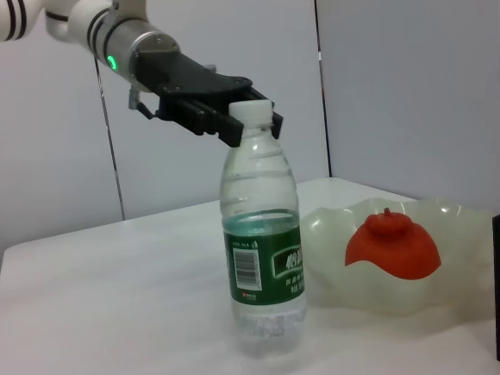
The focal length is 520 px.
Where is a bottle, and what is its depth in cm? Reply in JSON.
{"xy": [259, 198], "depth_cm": 38.7}
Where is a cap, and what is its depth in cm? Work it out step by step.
Pixel: (251, 112)
Opposite edges: (230, 115), (272, 112)
Span in the image = sqrt((272 - 230)^2 + (115 - 112)^2) = 42 px
Actual span: about 3.2 cm
Distance = focal length * actual span / span in the image = 520 * 3.2 / 42 = 39.6 cm
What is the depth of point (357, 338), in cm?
43.8
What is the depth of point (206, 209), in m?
0.902
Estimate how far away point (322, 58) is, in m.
0.976
